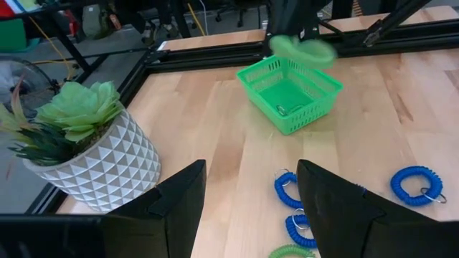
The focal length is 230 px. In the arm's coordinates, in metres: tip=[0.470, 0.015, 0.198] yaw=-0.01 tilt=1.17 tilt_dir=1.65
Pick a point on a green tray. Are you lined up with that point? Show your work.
Green tray: at (291, 93)
Spot straight below the gripper: below the image
Error right in the image ≈ 0.067 m
Error up in the image ≈ 0.304 m
Image right, in the arm's axes = (cos(yaw), sin(yaw)) = (cos(-0.01), sin(-0.01)) = (1.000, -0.010)
Image up, in the arm's axes = (-sin(yaw), cos(yaw)) = (0.010, 1.000)
Move = error right × image right + error up × image up = 0.067 × (1.000, -0.010) + 0.304 × (0.010, 1.000) = (0.070, 0.303) m
Target = tip + move = (0.470, 0.015) + (0.070, 0.303) = (0.540, 0.318) m
Distance to move = √(0.070² + 0.303²) = 0.311 m
Lined up (within 0.02 m)? 0.311 ≥ 0.02, so no
